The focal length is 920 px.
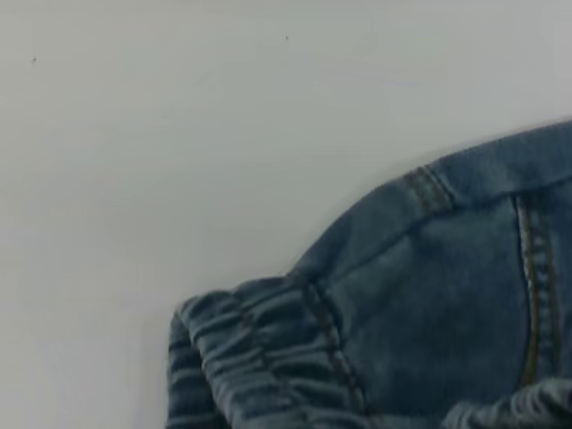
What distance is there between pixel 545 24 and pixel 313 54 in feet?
0.301

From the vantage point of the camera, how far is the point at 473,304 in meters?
0.307

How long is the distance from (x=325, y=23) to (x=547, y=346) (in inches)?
5.72

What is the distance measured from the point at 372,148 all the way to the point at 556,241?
72mm

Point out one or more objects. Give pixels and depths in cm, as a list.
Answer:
- ruched waistband (285, 419): 27.4 cm

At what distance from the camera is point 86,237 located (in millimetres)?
313

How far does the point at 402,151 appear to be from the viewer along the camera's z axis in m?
0.330

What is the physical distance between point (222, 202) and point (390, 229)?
59 millimetres

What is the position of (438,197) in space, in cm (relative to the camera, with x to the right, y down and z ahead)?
(5.4, -0.6, 32.2)

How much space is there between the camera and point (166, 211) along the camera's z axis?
1.044 ft

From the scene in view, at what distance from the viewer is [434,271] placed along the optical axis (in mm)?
312

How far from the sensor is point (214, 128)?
332 mm

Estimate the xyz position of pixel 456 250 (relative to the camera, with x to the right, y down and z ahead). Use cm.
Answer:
(5.9, 1.2, 31.5)

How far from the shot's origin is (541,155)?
330 mm

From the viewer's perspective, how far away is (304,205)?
32.1 cm
